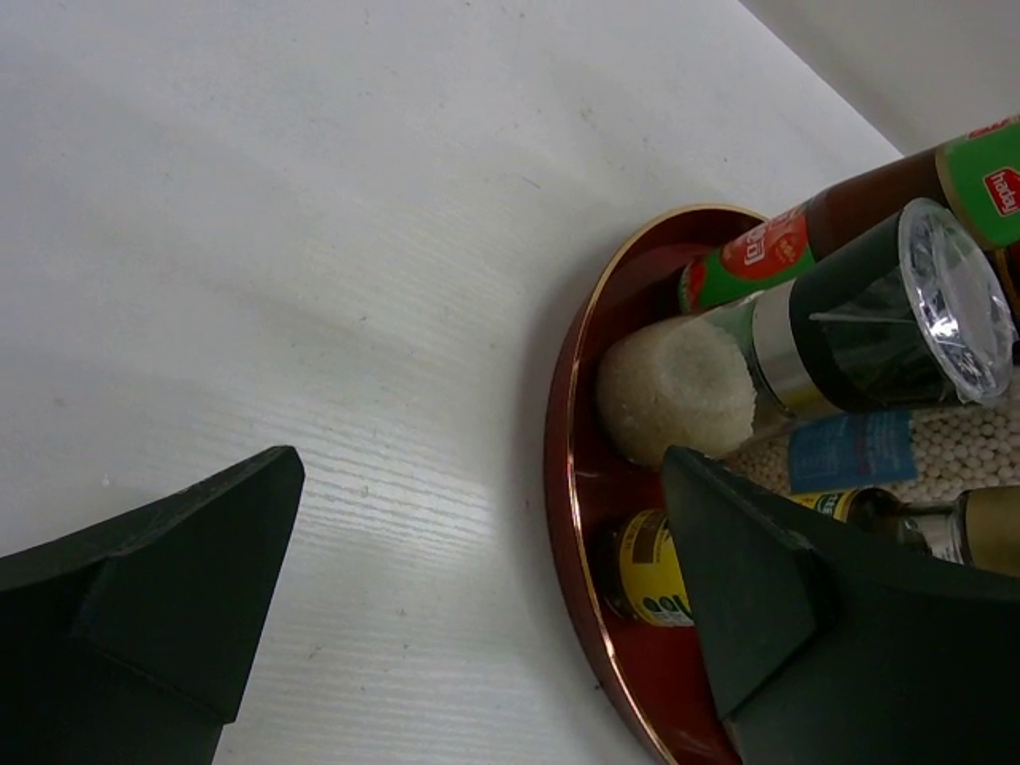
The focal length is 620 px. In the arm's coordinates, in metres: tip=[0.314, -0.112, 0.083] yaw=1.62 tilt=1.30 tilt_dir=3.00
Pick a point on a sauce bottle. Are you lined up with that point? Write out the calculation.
Sauce bottle: pixel (968, 174)
Where the gripper would land if it went straight down: (364, 506)
Error right in the image ~ 0.141 m
Error up in the image ~ 0.099 m
Image right, in the arm's axes = (cos(yaw), sin(yaw)) = (cos(1.62), sin(1.62)) = (-0.049, 0.999)
Image up, in the arm's axes = (-sin(yaw), cos(yaw)) = (-0.999, -0.049)
Move = error right * image right + error up * image up = 0.141 * (-0.049, 0.999) + 0.099 * (-0.999, -0.049) = (-0.106, 0.136) m
Target = tip + move = (0.314, -0.112) + (-0.106, 0.136) = (0.208, 0.024) m
Distance to move = sqrt((-0.106)**2 + 0.136**2) = 0.172 m
Lined up (within 0.02 m)? 0.172 >= 0.02, so no
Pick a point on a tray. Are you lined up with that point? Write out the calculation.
Tray: pixel (649, 670)
Where the gripper would land if it went straight down: (364, 506)
Error right in the image ~ 0.123 m
Error up in the image ~ -0.054 m
Image right, in the arm's axes = (cos(yaw), sin(yaw)) = (cos(1.62), sin(1.62)) = (-0.049, 0.999)
Image up, in the arm's axes = (-sin(yaw), cos(yaw)) = (-0.999, -0.049)
Move = error right * image right + error up * image up = 0.123 * (-0.049, 0.999) + (-0.054) * (-0.999, -0.049) = (0.048, 0.126) m
Target = tip + move = (0.314, -0.112) + (0.048, 0.126) = (0.362, 0.014) m
Distance to move = sqrt(0.048**2 + 0.126**2) = 0.135 m
Lined up (within 0.02 m)? 0.135 >= 0.02, so no
